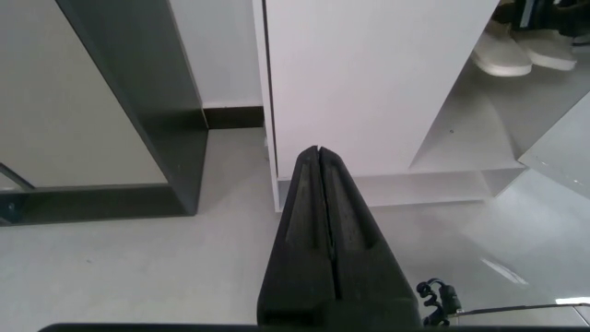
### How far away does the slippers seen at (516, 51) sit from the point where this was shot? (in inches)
15.1 inches, roughly.

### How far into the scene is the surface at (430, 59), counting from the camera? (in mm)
Looks like 348 millimeters.

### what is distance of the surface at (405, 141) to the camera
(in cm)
About 46.9 centimeters.

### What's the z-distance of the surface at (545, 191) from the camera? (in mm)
About 682 millimeters.

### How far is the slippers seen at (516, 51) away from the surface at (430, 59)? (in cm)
I'd say 13.6 centimeters.

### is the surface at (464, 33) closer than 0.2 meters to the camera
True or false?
false

